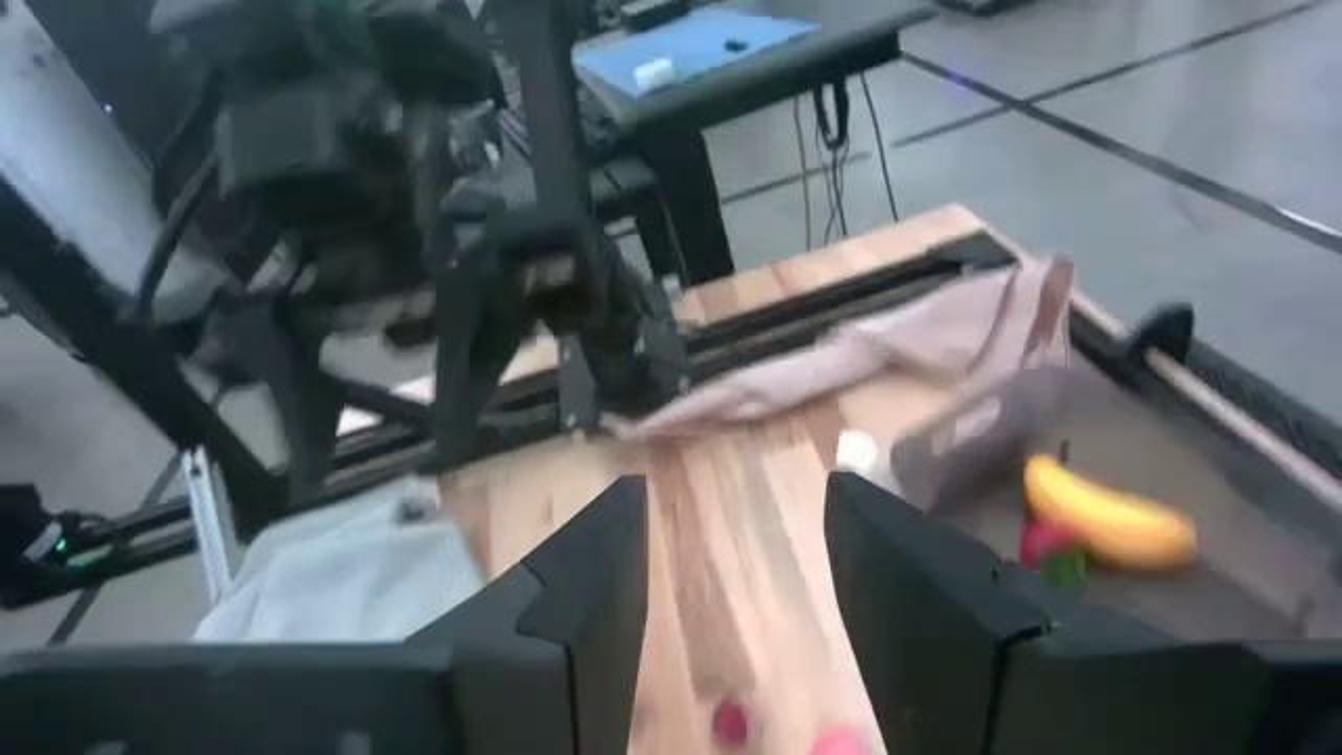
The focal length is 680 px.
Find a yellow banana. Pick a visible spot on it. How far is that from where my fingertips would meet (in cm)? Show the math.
Where the fingertips would meet: at (740, 499), depth ≈ 10.9 cm
Yellow banana: at (1139, 535), depth ≈ 38.1 cm
Forward = object depth − fingertip depth = 38.1 − 10.9 = 27.2 cm
Right of the fingertips ≈ 25.2 cm
Down from the fingertips ≈ 6.7 cm
Total distance = √(forward² + right² + down²) = √(27.2² + 25.2² + 6.7²) = 37.7 cm
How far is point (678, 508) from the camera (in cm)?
53.0
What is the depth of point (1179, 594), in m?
0.378
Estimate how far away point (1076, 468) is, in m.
0.450
